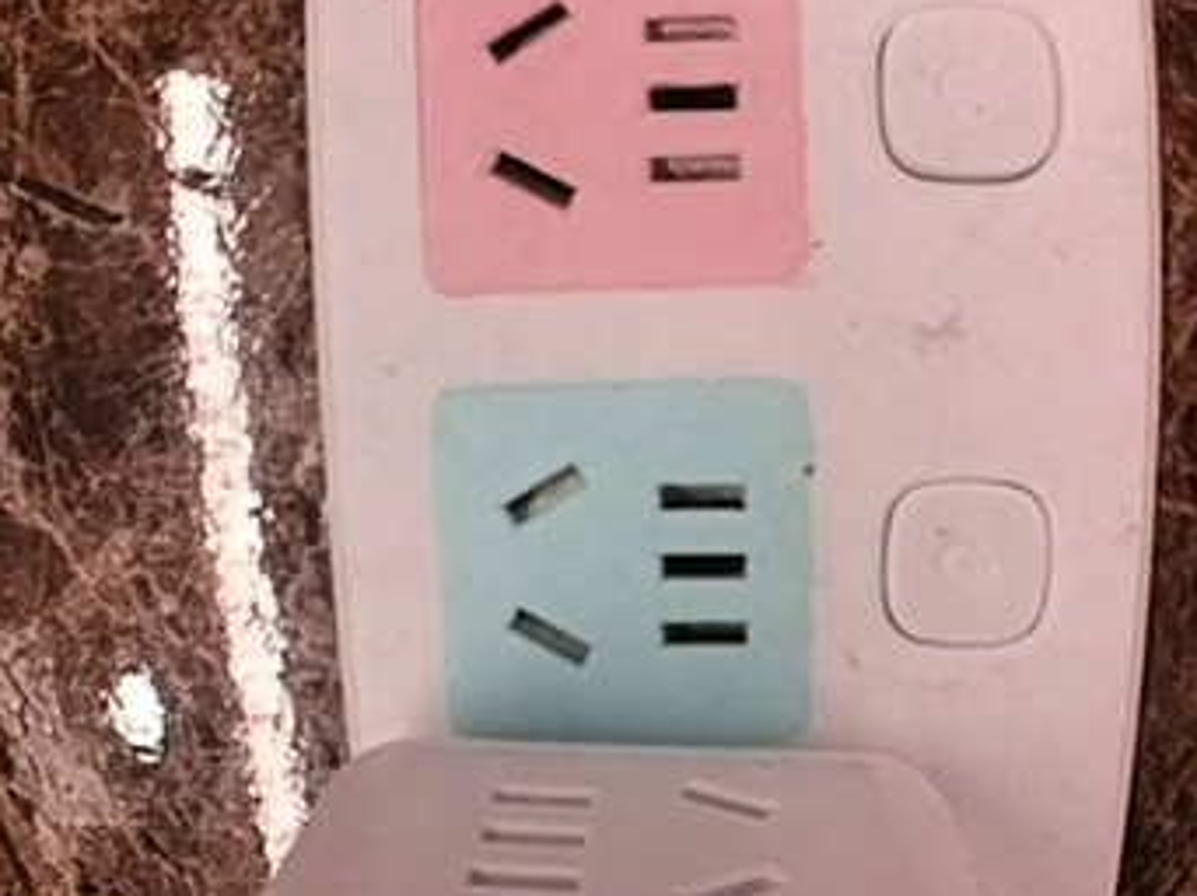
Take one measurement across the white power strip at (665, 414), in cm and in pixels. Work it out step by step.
Real size ≈ 7.6 cm
Edges: (327, 414), (1153, 414)
Size in the image = 1153 − 327 = 826 px
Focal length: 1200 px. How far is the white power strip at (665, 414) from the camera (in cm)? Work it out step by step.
Depth = focal length × real size / size in the image = 1200 × 7.6 / 826 = 11.0 cm
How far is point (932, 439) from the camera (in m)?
0.10
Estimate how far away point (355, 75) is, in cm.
10.1
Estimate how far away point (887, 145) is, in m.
0.10
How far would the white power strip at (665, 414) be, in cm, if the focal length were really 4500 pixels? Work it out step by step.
Depth = focal length × real size / size in the image = 4500 × 7.6 / 826 = 41.4 cm
